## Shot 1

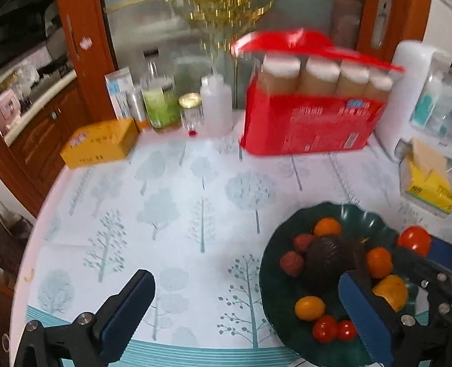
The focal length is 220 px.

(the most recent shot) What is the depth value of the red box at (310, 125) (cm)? 34.5cm
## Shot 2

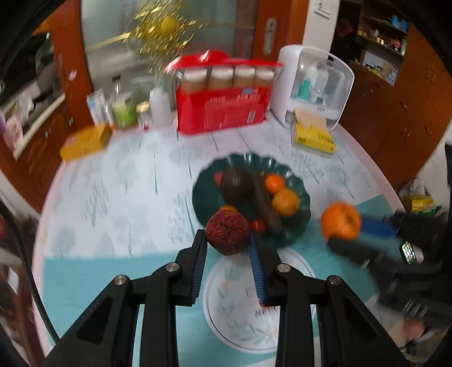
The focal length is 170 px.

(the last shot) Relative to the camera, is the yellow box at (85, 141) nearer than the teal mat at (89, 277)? Nope
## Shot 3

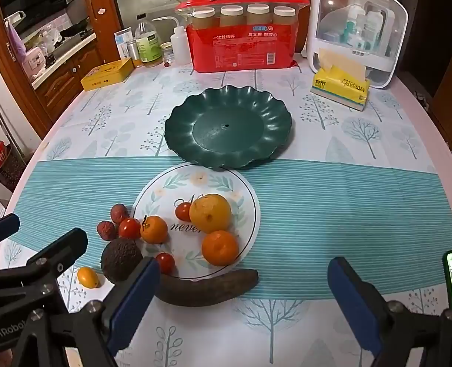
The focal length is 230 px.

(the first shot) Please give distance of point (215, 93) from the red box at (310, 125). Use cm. 18.6cm
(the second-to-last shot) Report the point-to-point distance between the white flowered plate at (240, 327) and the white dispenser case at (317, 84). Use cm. 69.6cm
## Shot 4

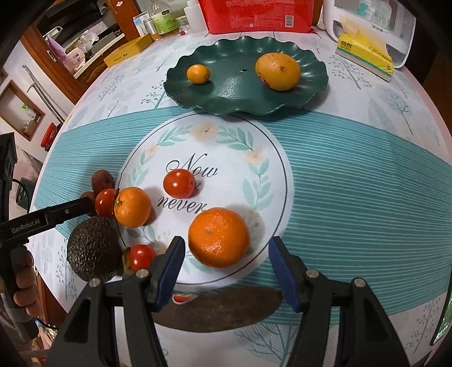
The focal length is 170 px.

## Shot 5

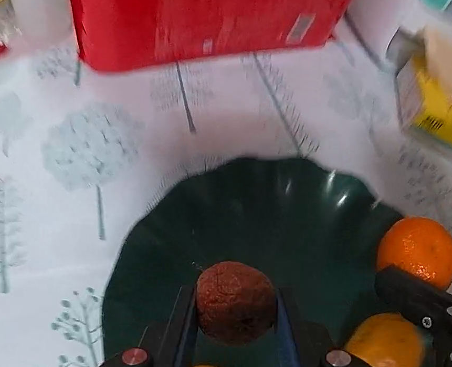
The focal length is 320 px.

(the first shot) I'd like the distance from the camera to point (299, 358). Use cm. 18.7cm
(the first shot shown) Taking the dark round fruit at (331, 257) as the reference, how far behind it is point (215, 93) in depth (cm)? 18.5cm
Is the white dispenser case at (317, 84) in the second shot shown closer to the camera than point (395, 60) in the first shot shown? Nope
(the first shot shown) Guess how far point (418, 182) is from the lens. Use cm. 29.9cm
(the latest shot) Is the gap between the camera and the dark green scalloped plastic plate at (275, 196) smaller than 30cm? Yep
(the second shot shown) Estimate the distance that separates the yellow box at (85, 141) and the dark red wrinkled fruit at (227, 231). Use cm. 54.4cm
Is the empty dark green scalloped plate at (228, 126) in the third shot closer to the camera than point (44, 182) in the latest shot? Nope
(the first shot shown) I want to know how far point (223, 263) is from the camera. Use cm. 28.0cm
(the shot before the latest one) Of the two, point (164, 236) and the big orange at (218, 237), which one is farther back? Point (164, 236)
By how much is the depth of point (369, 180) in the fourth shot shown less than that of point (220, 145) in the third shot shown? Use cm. 26.3cm
